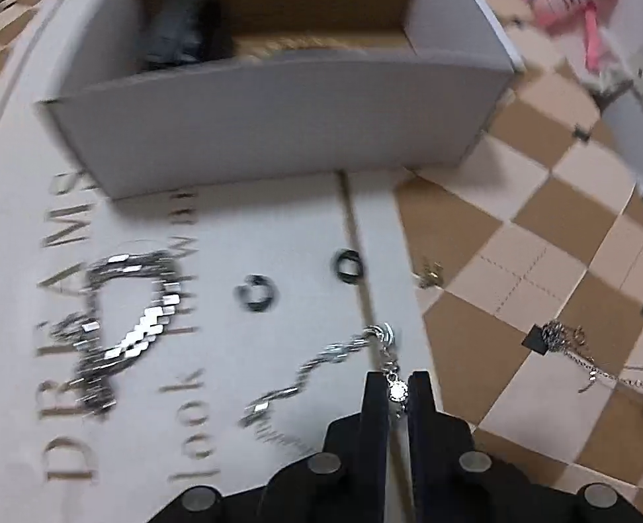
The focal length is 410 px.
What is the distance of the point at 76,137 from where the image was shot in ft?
0.428

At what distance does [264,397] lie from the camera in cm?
14.9

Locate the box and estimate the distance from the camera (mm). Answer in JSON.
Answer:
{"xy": [285, 119], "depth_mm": 148}

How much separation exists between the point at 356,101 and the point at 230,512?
5.37 inches

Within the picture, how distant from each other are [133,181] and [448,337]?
153 millimetres

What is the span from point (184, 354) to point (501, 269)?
0.471 feet

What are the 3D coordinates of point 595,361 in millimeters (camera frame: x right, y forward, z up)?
(130, 158, -48)

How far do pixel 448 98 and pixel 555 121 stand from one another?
12.1 centimetres

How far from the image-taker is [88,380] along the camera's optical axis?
0.146 meters

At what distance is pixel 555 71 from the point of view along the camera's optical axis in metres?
0.238

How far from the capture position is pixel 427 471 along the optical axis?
0.074 meters

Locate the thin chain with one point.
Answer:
(337, 351)

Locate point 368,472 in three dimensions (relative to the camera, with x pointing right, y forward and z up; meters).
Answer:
(0.008, 0.077, -0.044)

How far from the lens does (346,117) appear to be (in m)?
0.152

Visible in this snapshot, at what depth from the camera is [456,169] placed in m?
0.194

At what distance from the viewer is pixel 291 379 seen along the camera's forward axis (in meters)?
0.152

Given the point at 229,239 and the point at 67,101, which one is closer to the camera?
the point at 67,101

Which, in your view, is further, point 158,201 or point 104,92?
point 158,201

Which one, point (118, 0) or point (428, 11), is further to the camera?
point (428, 11)
